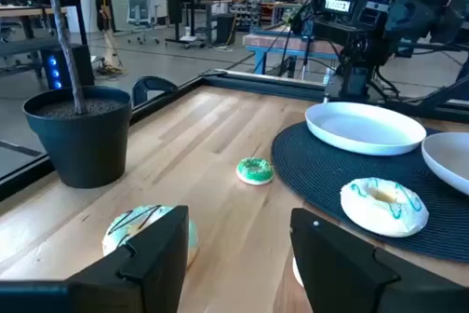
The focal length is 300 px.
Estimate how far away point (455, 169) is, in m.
0.42
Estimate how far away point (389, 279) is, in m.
0.06
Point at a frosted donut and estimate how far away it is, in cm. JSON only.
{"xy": [382, 206], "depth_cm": 30.5}
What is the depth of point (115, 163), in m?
0.38
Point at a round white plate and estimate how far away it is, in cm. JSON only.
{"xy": [367, 129], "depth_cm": 54.8}
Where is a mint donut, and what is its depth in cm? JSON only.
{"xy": [255, 171], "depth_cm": 39.1}
